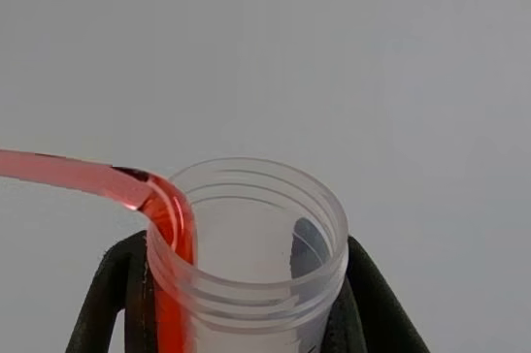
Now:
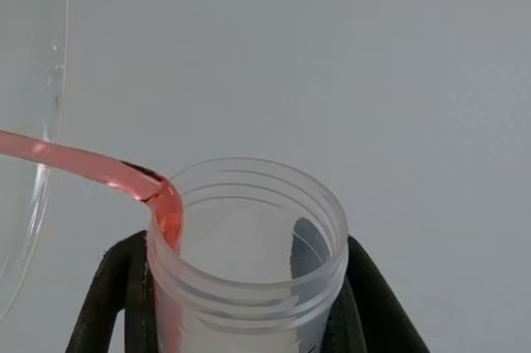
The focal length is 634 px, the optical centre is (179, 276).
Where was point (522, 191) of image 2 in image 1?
[479, 179]
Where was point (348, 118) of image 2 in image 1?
[299, 130]
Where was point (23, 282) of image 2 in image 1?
[2, 329]
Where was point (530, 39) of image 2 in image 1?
[466, 32]
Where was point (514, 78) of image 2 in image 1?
[456, 71]
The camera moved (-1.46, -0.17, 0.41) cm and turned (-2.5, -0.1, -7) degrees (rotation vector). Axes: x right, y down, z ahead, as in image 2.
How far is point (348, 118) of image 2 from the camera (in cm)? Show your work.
Same point in image 1: (299, 130)
Lens distortion: small
Corrected for the turn = (299, 130) rotated by (2.5, 0.1, 7) degrees = (320, 117)
Parallax in x = 320 - 348 = -28 px
Pixels from centre = 320 - 179 = 141 px
Depth = (focal length * move right - pixels from centre * move ahead) / parallax = (634 * (-1.46) - 141 * 0.41) / (-28) = (-925.64 - 57.81) / (-28) = -983.45 / (-28) = 35.1 cm
